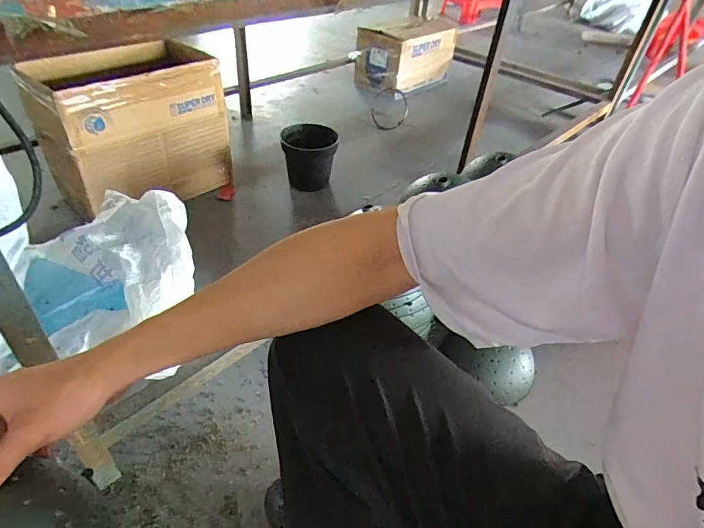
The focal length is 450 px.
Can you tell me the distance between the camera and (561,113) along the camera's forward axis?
90.08 inches

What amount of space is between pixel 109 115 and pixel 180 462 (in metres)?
0.930

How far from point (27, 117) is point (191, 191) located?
1.640ft

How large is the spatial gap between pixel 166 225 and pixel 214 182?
0.874 metres

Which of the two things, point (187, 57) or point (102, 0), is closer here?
point (102, 0)

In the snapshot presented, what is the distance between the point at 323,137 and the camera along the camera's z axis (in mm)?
1659

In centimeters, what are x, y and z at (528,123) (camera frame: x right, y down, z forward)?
(93.0, -74.1, 241.7)

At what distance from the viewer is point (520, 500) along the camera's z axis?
40.1cm

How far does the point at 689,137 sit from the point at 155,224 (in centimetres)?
78.9

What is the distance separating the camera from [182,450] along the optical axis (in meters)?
0.813

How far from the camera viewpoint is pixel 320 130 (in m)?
1.639

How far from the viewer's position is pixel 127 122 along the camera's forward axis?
1255 millimetres

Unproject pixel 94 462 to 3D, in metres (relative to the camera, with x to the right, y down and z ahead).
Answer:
(-0.420, 0.323, 0.702)

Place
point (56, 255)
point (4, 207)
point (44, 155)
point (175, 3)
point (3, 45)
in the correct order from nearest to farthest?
1. point (3, 45)
2. point (175, 3)
3. point (4, 207)
4. point (56, 255)
5. point (44, 155)

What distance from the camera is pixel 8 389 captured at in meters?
0.340

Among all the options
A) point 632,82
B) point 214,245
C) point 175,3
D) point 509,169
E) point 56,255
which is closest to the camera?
point 509,169

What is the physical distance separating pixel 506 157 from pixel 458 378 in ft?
2.686

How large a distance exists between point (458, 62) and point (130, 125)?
1.828 metres

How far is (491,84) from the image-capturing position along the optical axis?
3.932 ft

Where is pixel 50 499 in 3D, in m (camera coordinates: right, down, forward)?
(-0.233, 0.182, 0.330)

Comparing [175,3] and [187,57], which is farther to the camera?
[187,57]

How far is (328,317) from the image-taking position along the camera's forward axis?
1.193 feet

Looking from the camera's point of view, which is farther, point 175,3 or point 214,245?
point 214,245
